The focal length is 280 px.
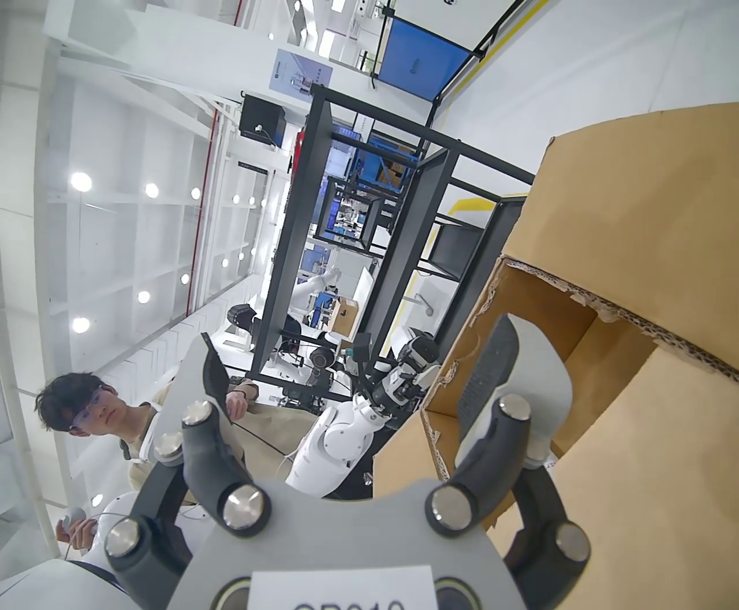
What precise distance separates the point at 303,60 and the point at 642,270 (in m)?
3.995

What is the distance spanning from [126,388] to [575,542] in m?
5.343

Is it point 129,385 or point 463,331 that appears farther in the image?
point 129,385

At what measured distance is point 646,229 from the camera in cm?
15.6

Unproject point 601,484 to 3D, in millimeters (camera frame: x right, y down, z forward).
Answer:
(140, 104, 155)

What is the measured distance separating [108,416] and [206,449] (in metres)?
1.089

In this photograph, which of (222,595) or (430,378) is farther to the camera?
(430,378)

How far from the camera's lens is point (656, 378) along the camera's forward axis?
143 mm

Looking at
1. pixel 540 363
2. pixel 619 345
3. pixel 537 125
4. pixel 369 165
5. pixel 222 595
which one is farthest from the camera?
pixel 369 165

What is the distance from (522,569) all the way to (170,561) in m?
0.082

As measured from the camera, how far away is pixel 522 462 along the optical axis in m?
0.068

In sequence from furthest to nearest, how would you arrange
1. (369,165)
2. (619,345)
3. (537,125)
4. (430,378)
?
(369,165) → (537,125) → (430,378) → (619,345)

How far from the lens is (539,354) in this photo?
0.082m

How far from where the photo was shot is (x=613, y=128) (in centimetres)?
18.9

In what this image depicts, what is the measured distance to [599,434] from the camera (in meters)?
0.166

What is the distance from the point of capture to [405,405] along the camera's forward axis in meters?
0.491

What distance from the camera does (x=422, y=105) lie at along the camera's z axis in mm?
3296

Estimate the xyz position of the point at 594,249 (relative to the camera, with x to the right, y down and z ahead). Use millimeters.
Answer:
(164, -39, 192)

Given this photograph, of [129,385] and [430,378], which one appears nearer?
[430,378]

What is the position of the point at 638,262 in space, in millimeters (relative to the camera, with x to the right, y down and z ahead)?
(165, -26, 158)

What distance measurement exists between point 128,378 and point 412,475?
5.172m

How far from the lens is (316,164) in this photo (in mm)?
771

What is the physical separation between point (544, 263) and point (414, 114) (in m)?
3.882
